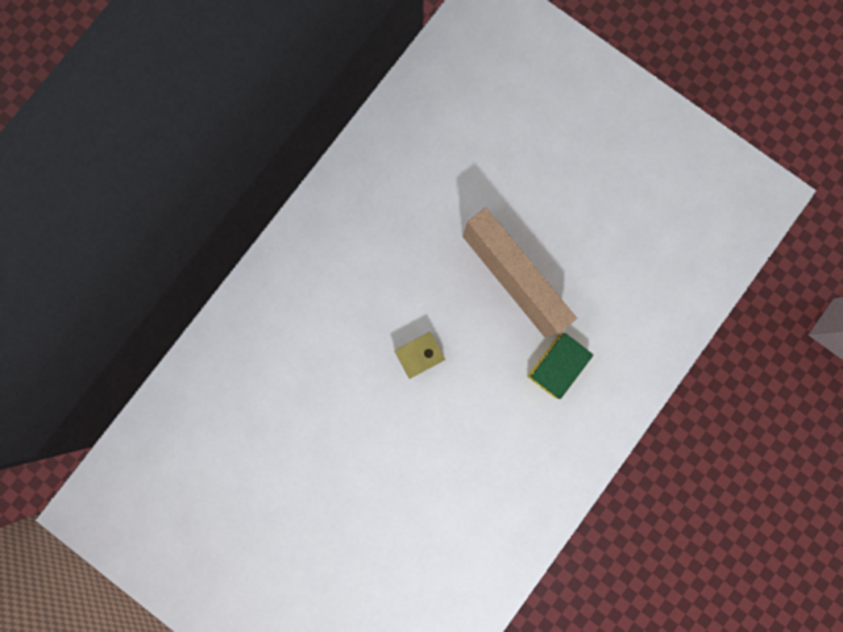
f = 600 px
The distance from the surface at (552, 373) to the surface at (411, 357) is 24.4 cm.
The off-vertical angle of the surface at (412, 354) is 90°.
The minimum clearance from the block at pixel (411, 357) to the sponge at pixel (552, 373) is 15.0 cm.
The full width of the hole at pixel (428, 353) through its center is 1.7 cm.
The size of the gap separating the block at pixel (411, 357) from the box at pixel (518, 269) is 15.5 cm.
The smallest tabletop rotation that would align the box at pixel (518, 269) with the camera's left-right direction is 51°.
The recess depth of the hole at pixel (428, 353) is 2.4 cm.
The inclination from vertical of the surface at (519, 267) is 90°.
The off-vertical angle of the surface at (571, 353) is 90°.
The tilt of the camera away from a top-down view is 5°.
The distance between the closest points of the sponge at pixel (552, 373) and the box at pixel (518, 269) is 1.2 cm.
